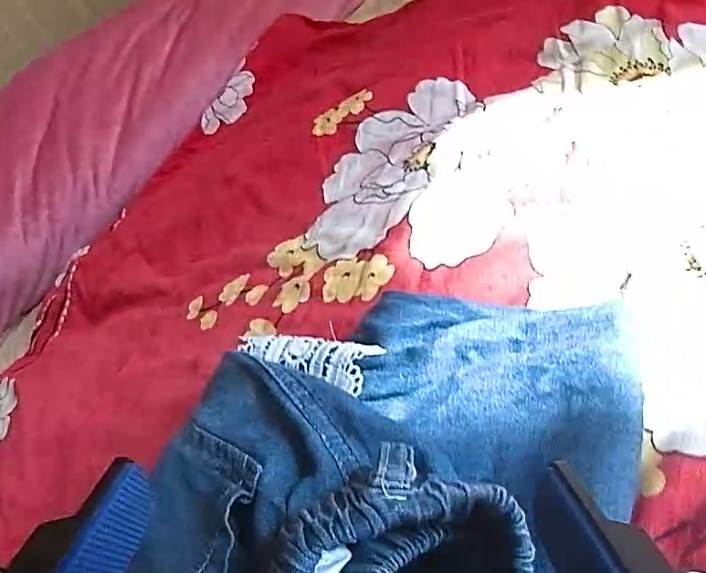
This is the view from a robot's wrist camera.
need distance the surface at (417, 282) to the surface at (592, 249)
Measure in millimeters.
83 mm
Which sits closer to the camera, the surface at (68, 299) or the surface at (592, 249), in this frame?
the surface at (592, 249)
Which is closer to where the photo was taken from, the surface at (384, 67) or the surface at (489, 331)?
the surface at (489, 331)
